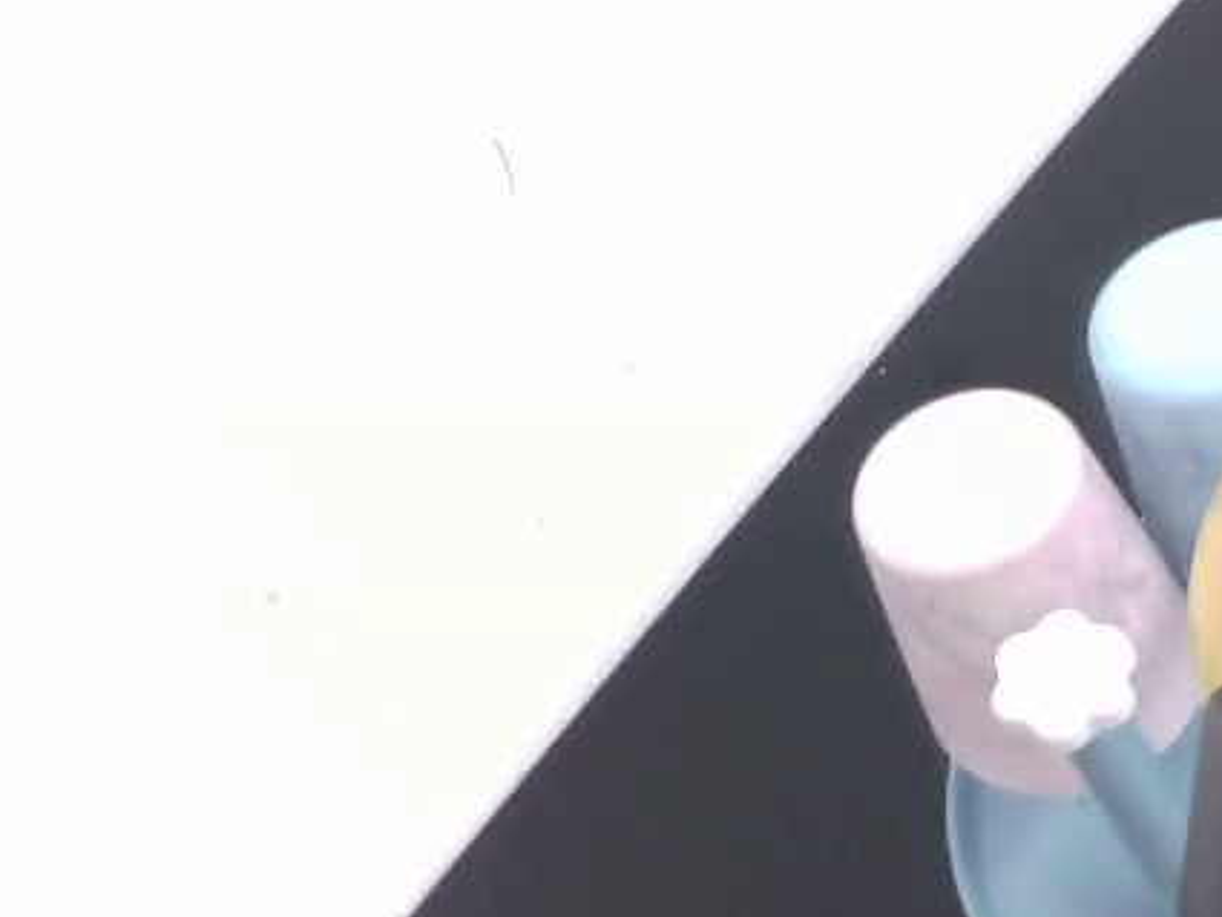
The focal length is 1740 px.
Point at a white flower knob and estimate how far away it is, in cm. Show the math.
Pixel: (1068, 671)
Opposite edges: (1060, 751), (1069, 611)
Apparent size = √((1069 - 1060)² + (751 - 611)²) = 140 px
Physical size ≈ 3.2 cm
Depth = focal length × physical size / apparent size = 1740 × 3.2 / 140 = 39.8 cm
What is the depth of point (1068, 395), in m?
0.669
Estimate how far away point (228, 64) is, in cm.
48.9
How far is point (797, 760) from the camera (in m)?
0.608
